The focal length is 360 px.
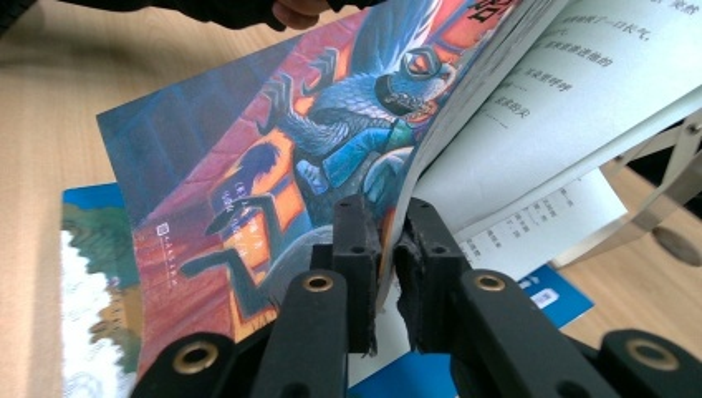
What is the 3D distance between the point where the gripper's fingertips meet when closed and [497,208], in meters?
0.037

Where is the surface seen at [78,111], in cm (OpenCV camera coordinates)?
(-20.3, -6.5, 26.7)

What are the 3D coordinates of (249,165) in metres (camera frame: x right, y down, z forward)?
(-0.043, -0.014, 0.153)

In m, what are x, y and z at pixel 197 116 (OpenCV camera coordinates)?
(-0.072, -0.039, 0.170)

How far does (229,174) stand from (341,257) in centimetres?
9.6

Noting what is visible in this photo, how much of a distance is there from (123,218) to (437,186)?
6.17 inches

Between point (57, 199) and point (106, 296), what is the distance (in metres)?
0.102

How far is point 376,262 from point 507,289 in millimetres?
27

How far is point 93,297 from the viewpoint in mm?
148

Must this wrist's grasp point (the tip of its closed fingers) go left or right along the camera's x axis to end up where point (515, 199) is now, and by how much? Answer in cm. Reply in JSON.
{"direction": "right", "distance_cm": 4.2}

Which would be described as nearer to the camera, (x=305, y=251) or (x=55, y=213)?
(x=305, y=251)

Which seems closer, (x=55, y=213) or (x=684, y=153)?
(x=55, y=213)

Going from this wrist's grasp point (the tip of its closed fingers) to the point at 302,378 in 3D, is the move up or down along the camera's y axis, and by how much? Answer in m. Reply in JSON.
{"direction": "down", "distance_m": 0.017}

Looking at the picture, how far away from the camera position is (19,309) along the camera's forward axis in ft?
0.546

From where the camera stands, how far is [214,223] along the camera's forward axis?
0.458ft

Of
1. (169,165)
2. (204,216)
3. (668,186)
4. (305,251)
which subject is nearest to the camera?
(305,251)

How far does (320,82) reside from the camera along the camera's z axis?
0.161m

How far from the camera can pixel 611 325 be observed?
25.4cm

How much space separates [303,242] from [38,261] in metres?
0.160

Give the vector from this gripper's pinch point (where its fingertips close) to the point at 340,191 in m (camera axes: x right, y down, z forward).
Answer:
(-0.012, -0.009, 0.017)

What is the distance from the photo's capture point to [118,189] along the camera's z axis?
19.4cm

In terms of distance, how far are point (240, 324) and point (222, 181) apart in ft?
0.229

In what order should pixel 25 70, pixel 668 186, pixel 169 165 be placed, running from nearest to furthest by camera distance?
pixel 169 165 < pixel 668 186 < pixel 25 70

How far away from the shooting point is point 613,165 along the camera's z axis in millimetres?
364

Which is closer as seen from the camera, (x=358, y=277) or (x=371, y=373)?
(x=358, y=277)

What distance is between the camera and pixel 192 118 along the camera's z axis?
0.559 ft

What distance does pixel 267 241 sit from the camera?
0.126m
